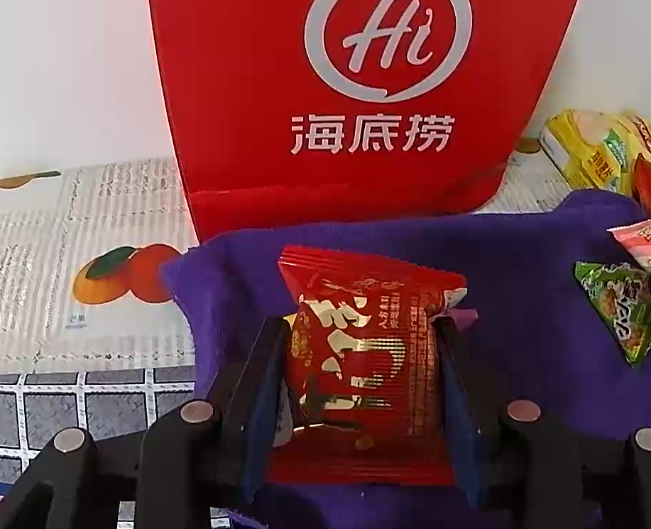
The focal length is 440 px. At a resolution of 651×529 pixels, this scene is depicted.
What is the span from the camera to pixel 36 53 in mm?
246

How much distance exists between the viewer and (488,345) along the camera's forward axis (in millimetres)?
256

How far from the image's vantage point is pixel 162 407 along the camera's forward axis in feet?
0.728

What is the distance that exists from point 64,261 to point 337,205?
0.202 m

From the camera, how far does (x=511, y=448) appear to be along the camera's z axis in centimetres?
6.9

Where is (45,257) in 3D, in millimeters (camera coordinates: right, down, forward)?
(-208, 0, 276)

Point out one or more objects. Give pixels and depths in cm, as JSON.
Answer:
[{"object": "red snack packet", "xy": [365, 363], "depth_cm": 9.9}, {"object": "purple cloth", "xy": [507, 278], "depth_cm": 28.3}]

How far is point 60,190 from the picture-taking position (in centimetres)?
31.5

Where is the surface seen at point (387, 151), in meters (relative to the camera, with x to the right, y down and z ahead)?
(0.037, -0.067, 0.253)

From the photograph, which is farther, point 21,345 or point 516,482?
point 21,345

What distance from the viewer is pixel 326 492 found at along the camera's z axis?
0.196 metres

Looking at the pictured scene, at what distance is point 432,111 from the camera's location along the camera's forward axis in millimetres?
230

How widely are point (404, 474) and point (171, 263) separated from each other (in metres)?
0.193

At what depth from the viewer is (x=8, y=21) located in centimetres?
21.8

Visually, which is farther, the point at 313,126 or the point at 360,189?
the point at 360,189

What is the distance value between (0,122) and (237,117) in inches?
9.53

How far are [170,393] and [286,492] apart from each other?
3.34 inches

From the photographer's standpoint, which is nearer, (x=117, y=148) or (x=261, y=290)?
(x=261, y=290)
